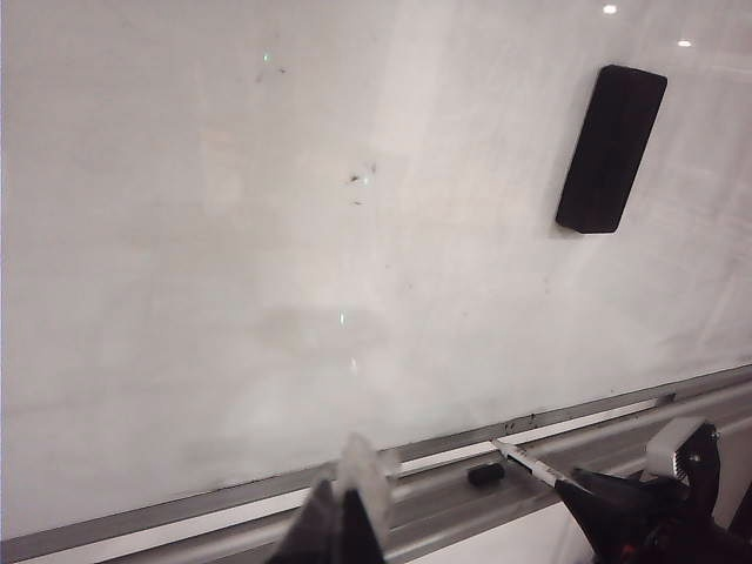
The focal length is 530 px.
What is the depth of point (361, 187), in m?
0.328
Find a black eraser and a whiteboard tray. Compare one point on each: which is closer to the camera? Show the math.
Black eraser: pixel (612, 147), depth ~ 40.5 cm
Whiteboard tray: pixel (447, 487), depth ~ 47.9 cm
Compare the depths: 40.5 < 47.9
Answer: black eraser
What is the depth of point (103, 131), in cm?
24.3
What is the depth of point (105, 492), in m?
0.323
